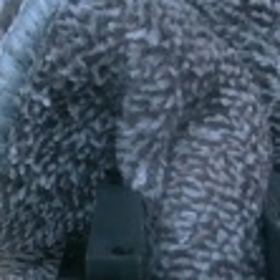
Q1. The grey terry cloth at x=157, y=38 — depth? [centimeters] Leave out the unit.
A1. 7.8

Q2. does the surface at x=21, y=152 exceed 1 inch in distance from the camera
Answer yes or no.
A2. yes

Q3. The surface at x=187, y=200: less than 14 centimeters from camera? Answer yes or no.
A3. yes

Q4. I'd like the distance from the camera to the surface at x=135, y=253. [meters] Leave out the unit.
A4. 0.068

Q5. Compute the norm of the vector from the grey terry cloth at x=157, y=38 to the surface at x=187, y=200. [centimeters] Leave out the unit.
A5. 2.3

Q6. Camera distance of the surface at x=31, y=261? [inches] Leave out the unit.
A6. 3.4

